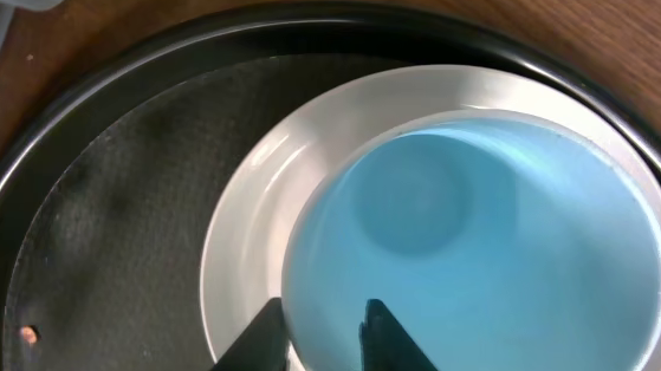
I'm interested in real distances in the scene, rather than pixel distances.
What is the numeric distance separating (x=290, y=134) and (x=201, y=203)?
58mm

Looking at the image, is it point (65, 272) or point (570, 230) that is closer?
point (570, 230)

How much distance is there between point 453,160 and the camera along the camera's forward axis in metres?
0.148

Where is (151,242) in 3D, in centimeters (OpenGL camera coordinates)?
(-8.4, -2.7, -17.9)

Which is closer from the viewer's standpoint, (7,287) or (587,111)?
(587,111)

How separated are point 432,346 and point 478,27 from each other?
0.366 feet

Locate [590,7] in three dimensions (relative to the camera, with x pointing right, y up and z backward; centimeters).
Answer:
(10.4, 7.1, -15.3)

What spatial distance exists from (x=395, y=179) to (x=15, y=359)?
214 millimetres

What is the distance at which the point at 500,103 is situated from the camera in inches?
5.47

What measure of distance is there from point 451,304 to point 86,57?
184 mm

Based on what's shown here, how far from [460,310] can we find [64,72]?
193 millimetres

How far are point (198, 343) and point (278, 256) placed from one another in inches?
2.46

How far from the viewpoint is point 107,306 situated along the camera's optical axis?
187 millimetres

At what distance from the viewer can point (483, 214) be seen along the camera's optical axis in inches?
5.82

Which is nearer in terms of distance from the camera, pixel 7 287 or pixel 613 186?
pixel 613 186

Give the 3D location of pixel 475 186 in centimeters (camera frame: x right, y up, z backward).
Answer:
(5.5, 0.0, -14.8)

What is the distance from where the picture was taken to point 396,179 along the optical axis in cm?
15.6

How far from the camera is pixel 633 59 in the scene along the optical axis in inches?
6.13

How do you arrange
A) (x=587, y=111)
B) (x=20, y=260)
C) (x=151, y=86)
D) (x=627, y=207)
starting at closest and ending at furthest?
(x=627, y=207) < (x=587, y=111) < (x=151, y=86) < (x=20, y=260)

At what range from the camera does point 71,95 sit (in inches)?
6.01

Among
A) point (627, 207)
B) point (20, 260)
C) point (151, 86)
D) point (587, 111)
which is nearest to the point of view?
point (627, 207)

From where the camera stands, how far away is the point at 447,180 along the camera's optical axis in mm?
153

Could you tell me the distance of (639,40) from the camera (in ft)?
0.506
